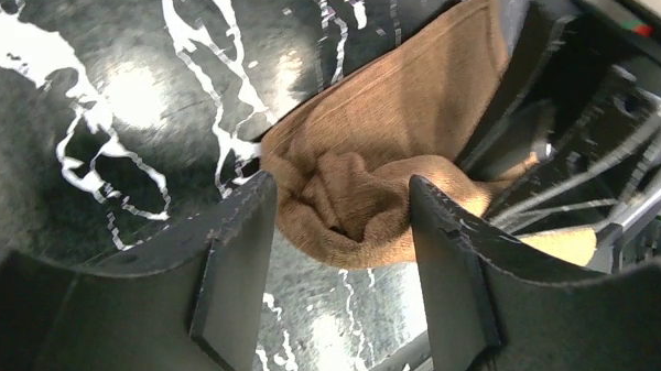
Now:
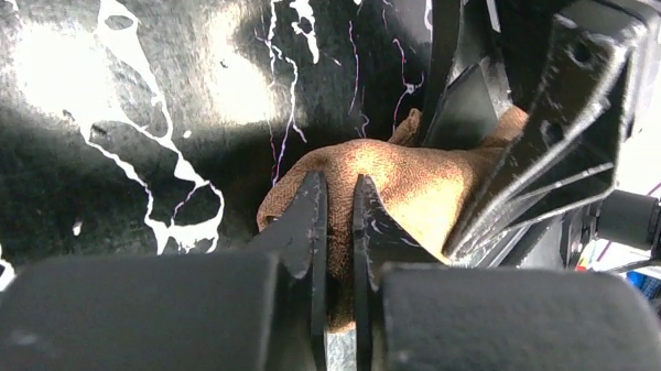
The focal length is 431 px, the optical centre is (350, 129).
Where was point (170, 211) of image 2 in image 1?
[233, 126]
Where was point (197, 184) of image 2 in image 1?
[256, 109]
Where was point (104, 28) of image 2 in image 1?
out of view
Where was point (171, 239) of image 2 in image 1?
[231, 150]
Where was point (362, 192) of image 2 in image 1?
moved
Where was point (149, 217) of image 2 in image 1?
[217, 125]
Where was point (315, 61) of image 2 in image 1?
[361, 27]
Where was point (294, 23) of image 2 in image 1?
out of view
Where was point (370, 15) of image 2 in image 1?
out of view
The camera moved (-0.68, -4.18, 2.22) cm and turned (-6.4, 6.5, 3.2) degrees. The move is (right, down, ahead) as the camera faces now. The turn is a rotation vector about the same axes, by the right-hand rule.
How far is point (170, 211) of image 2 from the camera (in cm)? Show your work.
Match in image 1: (233, 126)
Lens distortion: small
Without the rotation = (233, 126) rotated by (6.4, -6.5, -3.2) degrees = (176, 85)
Shift in y = 85 − 211 = -126 px
Pixels from centre = 85 − 129 = -44 px
Depth = (focal length × move down − pixels from centre × move ahead) / shift = (431 × (-4.18) − (-44) × 2.22) / (-126) = (-1801.58 − (-97.68)) / (-126) = -1703.9 / (-126) = 13.5 cm
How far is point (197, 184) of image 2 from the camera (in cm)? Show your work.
Match in image 1: (256, 109)
Lens distortion: small
Without the rotation = (256, 109) rotated by (6.4, -6.5, -3.2) degrees = (199, 66)
Shift in y = 66 − 184 = -118 px
Pixels from centre = 66 − 129 = -63 px
Depth = (focal length × move down − pixels from centre × move ahead) / shift = (431 × (-4.18) − (-63) × 2.22) / (-118) = (-1801.58 − (-139.86)) / (-118) = -1661.72 / (-118) = 14.1 cm
